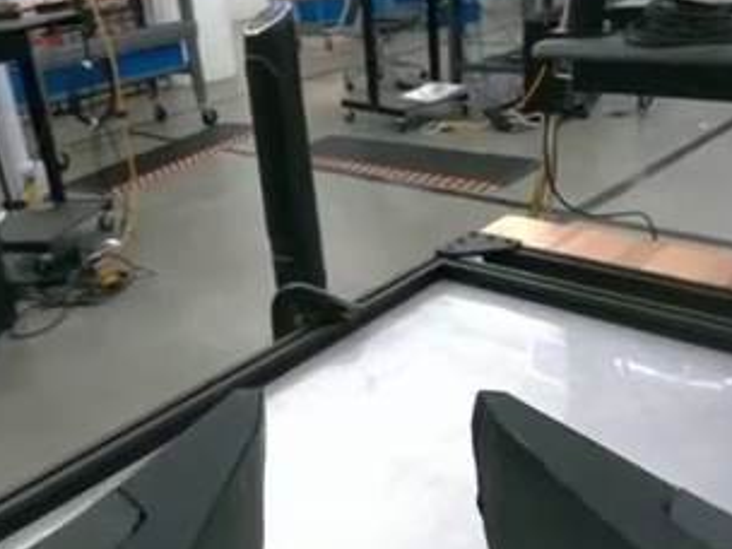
How far does the camera sit from the surface at <372, 42>? [inches]
=> about 185.3 inches
How far does the camera sit from the surface at <140, 485>? [inches]
=> about 2.9 inches
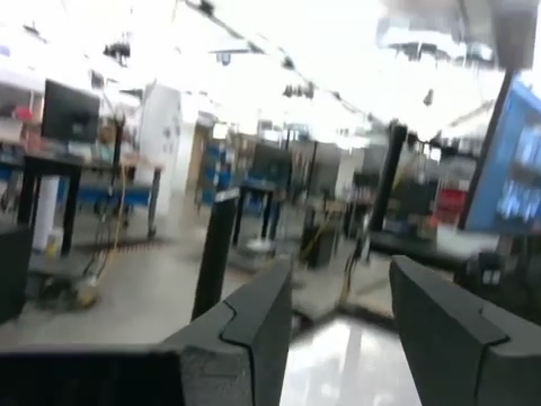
How far does the camera sit from the surface at <426, 280>? [inches]
=> about 3.2 inches
How far does the camera sit from the surface at <115, 148>? [inches]
=> about 127.7 inches
